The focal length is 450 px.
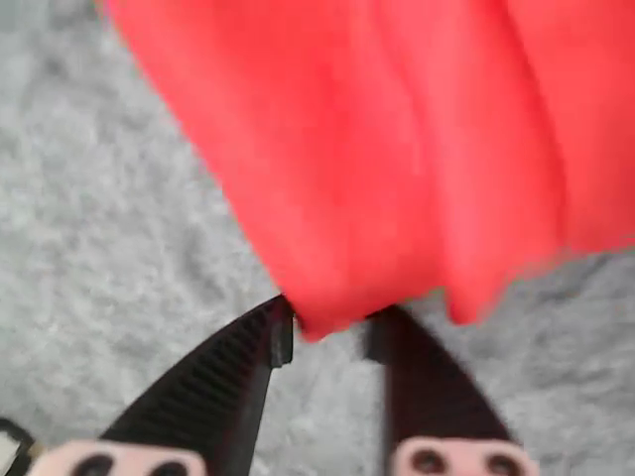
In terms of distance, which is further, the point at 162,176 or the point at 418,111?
the point at 162,176

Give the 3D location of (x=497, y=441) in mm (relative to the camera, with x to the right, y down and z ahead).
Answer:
(30, 35, 78)

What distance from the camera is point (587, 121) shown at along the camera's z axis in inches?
3.48

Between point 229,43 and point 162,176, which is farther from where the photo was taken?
point 162,176

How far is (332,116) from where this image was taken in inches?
3.69

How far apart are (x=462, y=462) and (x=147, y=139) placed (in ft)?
0.32

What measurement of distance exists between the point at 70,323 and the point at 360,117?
0.401 feet

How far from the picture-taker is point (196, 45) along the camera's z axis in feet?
0.30

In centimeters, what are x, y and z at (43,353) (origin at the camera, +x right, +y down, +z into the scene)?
(-10.3, 4.2, 16.3)

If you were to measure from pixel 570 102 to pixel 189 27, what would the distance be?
0.251 ft

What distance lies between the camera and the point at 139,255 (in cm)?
13.0

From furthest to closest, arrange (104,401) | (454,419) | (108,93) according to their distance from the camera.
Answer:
(104,401) > (108,93) > (454,419)

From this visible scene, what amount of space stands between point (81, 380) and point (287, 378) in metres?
0.08

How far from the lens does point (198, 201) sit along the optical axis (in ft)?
0.38

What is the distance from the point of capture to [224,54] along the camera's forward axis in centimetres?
9.2

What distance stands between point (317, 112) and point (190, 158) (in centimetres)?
3.6

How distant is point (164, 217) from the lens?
0.12 metres

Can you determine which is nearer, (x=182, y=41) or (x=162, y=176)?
(x=182, y=41)

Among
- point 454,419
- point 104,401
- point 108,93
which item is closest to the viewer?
point 454,419

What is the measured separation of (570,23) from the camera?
0.08 m

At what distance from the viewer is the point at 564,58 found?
3.32 inches

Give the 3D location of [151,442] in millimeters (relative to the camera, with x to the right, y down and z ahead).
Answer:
(-31, 36, 79)
